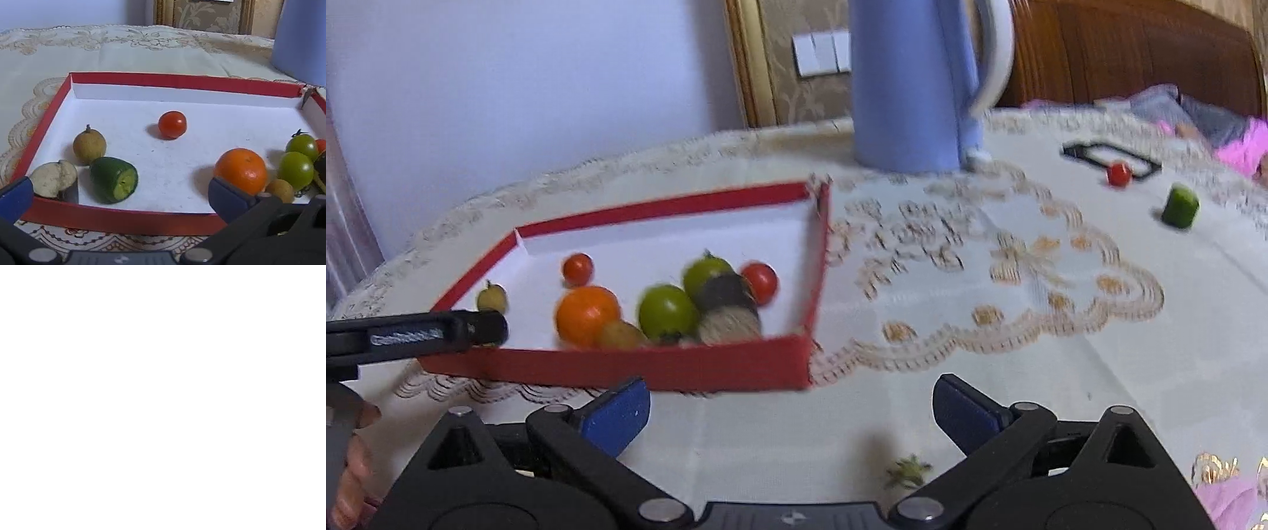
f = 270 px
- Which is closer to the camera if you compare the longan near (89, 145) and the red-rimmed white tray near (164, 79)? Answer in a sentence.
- The longan is the nearer one.
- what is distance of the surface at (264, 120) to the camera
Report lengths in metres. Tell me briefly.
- 0.299 m from the camera.
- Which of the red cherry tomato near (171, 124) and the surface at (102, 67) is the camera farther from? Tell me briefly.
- Looks like the surface at (102, 67).
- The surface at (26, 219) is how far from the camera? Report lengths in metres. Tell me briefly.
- Close to 0.161 m.
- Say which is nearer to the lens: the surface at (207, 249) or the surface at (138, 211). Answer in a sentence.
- The surface at (207, 249) is closest.
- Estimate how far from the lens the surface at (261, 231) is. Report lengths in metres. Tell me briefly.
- Roughly 0.079 m.
